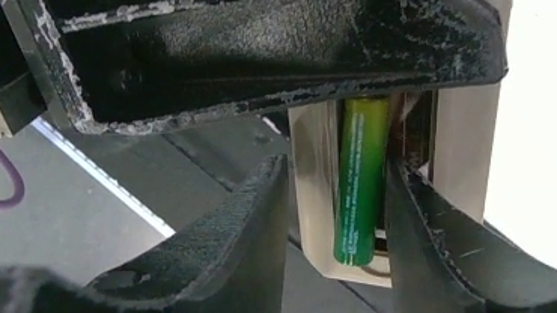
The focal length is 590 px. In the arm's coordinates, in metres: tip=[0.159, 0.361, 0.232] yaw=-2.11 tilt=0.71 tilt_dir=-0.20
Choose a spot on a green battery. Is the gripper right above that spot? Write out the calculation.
Green battery: pixel (366, 115)
Spot straight below the gripper: (335, 166)
Error right in the image ≈ 0.011 m
Error up in the image ≈ 0.018 m
Image right, in the arm's axes = (cos(yaw), sin(yaw)) = (cos(-2.11), sin(-2.11)) = (-0.513, -0.858)
Image up, in the arm's axes = (-sin(yaw), cos(yaw)) = (0.858, -0.513)
Move = error right · image right + error up · image up = 0.011 · (-0.513, -0.858) + 0.018 · (0.858, -0.513) = (0.010, -0.019) m
New position = tip + move = (0.159, 0.361) + (0.010, -0.019) = (0.169, 0.342) m
Distance to move = √(0.010² + (-0.019)²) = 0.021 m
Lined up (within 0.02 m)? 0.021 ≥ 0.02, so no
